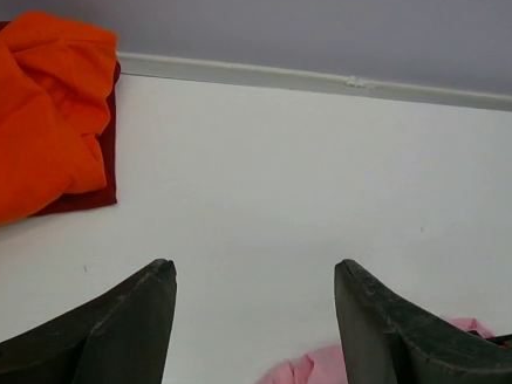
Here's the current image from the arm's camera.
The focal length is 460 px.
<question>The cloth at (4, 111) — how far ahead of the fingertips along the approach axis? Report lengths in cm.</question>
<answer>about 26.2 cm</answer>
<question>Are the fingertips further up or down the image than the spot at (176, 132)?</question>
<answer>down</answer>
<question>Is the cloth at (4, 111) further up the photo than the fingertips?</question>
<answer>yes</answer>
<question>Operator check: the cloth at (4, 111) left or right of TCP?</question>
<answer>left</answer>
